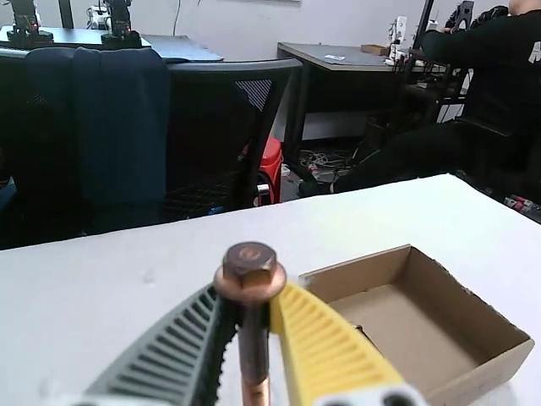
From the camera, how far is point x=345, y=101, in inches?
The camera is 103.6 in from point x=345, y=101.
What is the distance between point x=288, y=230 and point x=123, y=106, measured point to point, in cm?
About 32.6 cm, straight-line.
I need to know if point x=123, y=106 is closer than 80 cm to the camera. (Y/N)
Y
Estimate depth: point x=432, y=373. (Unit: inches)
Point x=432, y=373 sits about 16.5 in away.
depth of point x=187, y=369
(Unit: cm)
Estimated at 8.6 cm.
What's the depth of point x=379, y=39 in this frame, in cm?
That's 273.5 cm.
